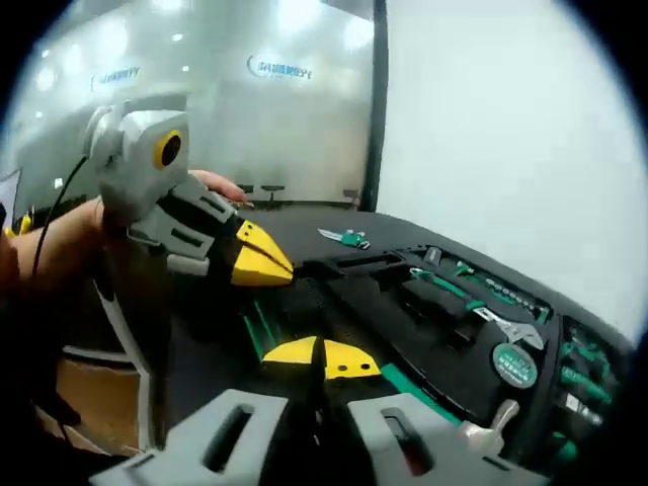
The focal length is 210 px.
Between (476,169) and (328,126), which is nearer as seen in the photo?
(476,169)

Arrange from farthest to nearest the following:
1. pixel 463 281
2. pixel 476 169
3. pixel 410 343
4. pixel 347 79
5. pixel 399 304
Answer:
pixel 347 79 > pixel 476 169 > pixel 463 281 > pixel 399 304 > pixel 410 343

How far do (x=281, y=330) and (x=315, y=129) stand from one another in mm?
758

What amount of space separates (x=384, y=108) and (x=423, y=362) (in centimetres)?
97.0

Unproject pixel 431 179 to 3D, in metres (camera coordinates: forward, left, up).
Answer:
(0.651, -0.384, 0.220)

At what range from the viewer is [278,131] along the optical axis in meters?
0.676

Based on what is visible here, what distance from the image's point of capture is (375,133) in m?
0.820

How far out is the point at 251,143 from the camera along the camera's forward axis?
0.653 meters

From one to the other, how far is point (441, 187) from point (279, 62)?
73.7 centimetres

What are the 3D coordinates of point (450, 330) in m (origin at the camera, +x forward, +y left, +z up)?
(0.150, -0.112, -0.076)

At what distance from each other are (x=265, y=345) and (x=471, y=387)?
0.146m

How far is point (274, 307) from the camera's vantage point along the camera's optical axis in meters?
0.176

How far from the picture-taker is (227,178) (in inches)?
26.07

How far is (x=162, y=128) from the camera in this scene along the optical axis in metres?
0.101

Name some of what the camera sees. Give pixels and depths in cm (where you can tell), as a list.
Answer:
- round green disc (514, 366)
- open black toolbox (405, 304): 19.0 cm
- silver handle (486, 440)
- black post (377, 101): 77.2 cm
- silver wrench (508, 327)

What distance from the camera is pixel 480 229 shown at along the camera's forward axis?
0.502 meters

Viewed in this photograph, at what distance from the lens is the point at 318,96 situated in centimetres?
68.1
